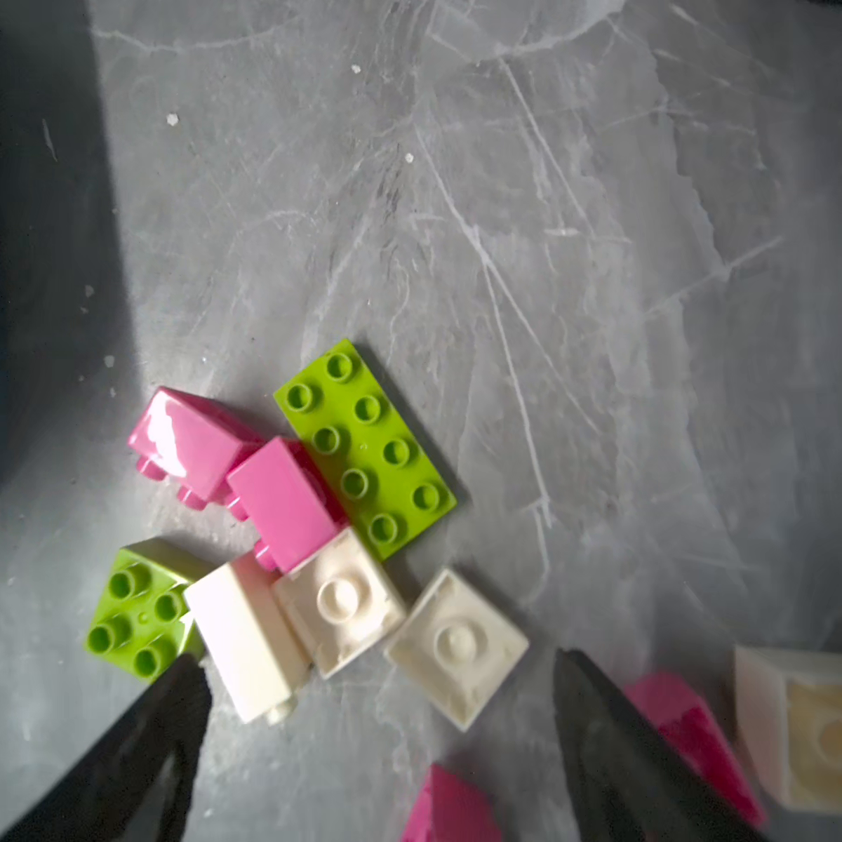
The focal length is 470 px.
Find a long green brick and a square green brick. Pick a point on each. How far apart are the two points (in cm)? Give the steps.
Long green brick: pixel (365, 448), depth ≈ 15.7 cm
Square green brick: pixel (144, 619), depth ≈ 14.9 cm
Gap in the image plane ≈ 8.6 cm
Depth gap = 15.7 − 14.9 = 0.8 cm
Straight-line distance = √(gap in the image plane² + depth gap²) = √(8.6² + 0.8²) = 8.6 cm
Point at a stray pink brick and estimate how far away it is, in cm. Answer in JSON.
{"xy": [690, 720], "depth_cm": 12.7}
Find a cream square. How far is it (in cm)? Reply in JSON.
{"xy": [457, 645], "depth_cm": 14.8}
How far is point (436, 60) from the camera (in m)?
0.176
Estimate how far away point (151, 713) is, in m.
0.071
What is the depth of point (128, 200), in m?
0.183
